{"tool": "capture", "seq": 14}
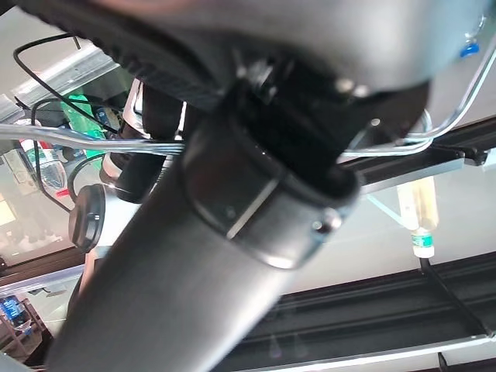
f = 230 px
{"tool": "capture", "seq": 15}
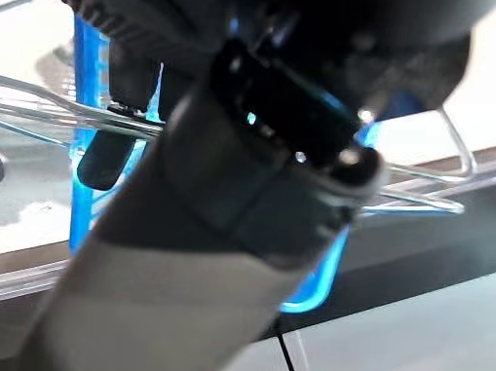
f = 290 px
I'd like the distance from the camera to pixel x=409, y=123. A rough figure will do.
around 65 cm
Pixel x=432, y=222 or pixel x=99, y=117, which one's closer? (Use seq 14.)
pixel x=432, y=222
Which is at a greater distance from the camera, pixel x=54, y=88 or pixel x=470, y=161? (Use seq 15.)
pixel x=470, y=161
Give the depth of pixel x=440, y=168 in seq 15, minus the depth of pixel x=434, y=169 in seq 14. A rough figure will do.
20 cm
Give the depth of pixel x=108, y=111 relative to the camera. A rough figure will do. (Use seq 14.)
around 71 cm
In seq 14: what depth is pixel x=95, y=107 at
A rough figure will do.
around 66 cm
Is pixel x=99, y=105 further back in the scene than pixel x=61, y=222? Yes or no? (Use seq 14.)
no
